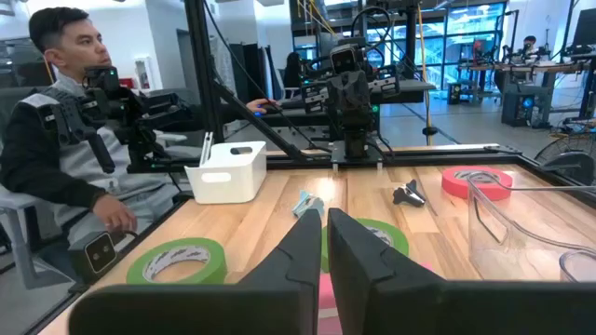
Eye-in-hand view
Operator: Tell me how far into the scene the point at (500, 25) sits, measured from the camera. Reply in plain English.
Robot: From the viewpoint of this photo, the point at (500, 25) is 4341 mm away.
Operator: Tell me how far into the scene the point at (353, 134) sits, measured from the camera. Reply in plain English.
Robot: From the viewpoint of this photo, the point at (353, 134) is 739 mm away.
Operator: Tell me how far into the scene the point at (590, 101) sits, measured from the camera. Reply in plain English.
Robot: From the viewpoint of this photo, the point at (590, 101) is 3737 mm away.
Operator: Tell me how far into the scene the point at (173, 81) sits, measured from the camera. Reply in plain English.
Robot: From the viewpoint of this photo, the point at (173, 81) is 4358 mm away.
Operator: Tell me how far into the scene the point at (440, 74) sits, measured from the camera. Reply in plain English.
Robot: From the viewpoint of this photo, the point at (440, 74) is 4658 mm away.
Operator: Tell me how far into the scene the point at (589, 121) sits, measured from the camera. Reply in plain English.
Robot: From the viewpoint of this photo, the point at (589, 121) is 3529 mm away.
